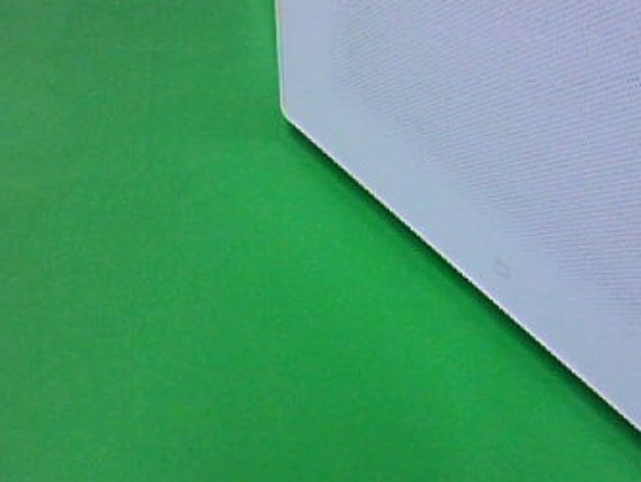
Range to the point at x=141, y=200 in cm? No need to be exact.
The distance between the camera and the point at x=141, y=200 comes out to 49 centimetres.
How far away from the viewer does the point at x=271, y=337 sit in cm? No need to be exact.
Seen from the camera, the point at x=271, y=337 lies at a depth of 44 centimetres.
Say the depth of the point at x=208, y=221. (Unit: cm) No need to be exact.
From the lens, the point at x=208, y=221 is about 48 centimetres away.
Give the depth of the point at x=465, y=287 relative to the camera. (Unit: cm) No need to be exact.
The distance between the lens and the point at x=465, y=287 is 45 centimetres.
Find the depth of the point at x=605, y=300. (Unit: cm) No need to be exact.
The distance from the camera to the point at x=605, y=300 is 37 centimetres.
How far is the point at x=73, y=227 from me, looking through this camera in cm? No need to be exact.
The range from the camera to the point at x=73, y=227 is 48 centimetres.
